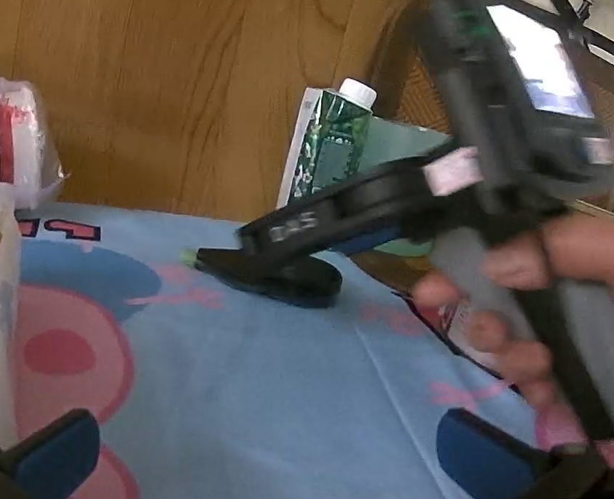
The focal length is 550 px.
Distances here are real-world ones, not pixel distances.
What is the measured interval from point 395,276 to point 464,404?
0.150m

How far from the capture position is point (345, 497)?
18.7 cm

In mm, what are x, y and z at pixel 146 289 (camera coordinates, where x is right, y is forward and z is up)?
(-86, 284, -21)

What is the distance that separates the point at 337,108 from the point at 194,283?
7.08 inches

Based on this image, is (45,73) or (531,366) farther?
(45,73)

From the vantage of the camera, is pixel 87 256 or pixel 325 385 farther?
pixel 87 256

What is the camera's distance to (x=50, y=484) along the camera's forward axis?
0.330 ft

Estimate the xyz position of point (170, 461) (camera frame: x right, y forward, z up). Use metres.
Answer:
(-0.048, 0.179, -0.075)

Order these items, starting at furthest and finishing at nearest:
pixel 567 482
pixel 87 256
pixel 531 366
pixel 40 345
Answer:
1. pixel 87 256
2. pixel 40 345
3. pixel 531 366
4. pixel 567 482

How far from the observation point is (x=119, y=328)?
24.4 centimetres

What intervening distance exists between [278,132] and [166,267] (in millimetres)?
198

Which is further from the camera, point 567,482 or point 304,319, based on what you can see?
point 304,319

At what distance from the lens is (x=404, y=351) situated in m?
0.299

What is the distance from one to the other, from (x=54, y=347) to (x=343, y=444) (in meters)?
0.131

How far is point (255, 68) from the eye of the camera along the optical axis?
0.439m

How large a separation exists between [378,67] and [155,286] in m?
0.286

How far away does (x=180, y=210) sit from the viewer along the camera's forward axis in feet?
1.491

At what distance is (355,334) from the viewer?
30.2 cm

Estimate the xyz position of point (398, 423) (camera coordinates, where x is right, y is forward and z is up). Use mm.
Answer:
(42, 236, -79)

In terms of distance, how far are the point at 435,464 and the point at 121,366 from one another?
5.58 inches

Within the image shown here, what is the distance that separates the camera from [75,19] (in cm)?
37.1

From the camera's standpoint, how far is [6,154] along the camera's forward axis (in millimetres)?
291

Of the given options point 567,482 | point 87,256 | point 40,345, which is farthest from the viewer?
point 87,256
